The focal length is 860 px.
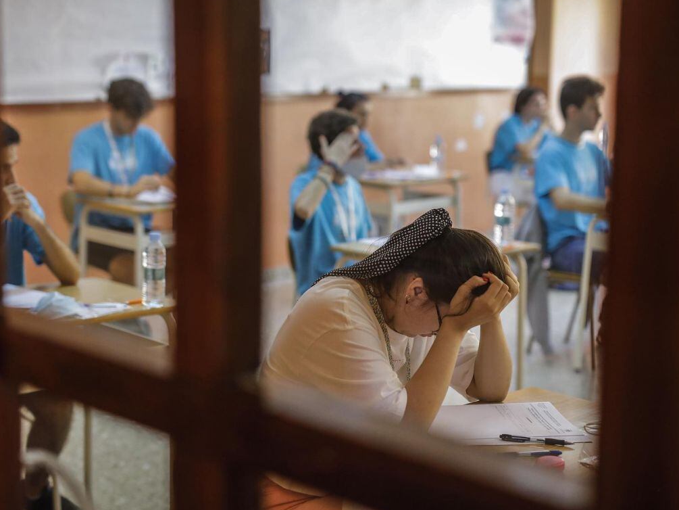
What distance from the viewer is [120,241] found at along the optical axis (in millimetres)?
3873

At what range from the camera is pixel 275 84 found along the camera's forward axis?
17.5ft

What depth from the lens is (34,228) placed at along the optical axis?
291 centimetres

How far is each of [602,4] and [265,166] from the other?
800 cm

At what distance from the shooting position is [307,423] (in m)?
0.41

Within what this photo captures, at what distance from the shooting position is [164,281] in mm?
2960

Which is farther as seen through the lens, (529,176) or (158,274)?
(529,176)

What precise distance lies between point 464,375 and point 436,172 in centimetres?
382

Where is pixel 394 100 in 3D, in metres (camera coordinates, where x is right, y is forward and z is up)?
(0.40, 6.28, 1.12)

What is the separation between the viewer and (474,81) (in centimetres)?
697

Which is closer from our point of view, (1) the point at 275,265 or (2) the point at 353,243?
(2) the point at 353,243

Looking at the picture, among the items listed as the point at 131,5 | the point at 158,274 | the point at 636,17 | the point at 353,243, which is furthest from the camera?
the point at 131,5

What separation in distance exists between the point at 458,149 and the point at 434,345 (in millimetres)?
5432

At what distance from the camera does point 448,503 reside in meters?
0.37

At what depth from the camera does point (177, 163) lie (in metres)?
0.44

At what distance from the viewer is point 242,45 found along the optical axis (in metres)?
0.43

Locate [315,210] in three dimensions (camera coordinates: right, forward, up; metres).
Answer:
(-0.10, 3.68, 0.19)

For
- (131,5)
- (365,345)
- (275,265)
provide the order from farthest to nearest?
(275,265), (131,5), (365,345)

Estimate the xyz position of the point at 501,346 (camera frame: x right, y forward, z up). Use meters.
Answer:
(0.35, 1.87, -0.20)

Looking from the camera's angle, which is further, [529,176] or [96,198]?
[529,176]

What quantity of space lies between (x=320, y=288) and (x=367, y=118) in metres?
4.31

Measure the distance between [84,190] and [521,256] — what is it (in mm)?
1990

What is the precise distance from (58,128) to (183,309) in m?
4.27
